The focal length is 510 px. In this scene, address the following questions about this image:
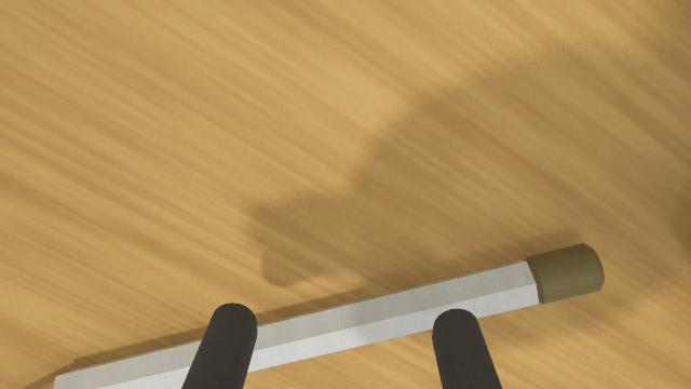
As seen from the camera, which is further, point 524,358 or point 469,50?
point 524,358

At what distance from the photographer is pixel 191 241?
3.92 inches

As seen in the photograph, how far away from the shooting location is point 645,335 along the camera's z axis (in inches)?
4.37

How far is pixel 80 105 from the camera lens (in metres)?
0.09

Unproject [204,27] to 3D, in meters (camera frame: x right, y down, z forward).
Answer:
(-0.023, -0.027, 0.084)

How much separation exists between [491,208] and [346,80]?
3.7cm

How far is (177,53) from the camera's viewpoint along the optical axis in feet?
0.28

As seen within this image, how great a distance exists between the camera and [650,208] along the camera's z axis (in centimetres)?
9.9

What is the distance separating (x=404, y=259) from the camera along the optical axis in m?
0.10

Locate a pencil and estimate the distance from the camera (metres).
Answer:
(366,320), 0.098 metres

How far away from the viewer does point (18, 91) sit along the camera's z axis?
8.7cm

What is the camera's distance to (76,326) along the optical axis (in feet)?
0.35

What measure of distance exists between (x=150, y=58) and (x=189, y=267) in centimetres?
4.1

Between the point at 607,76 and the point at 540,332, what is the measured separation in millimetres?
55

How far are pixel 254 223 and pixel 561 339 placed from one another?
7.1cm

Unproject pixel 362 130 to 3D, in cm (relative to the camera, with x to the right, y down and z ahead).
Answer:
(0.3, -1.2, 9.1)

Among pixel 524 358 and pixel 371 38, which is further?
pixel 524 358
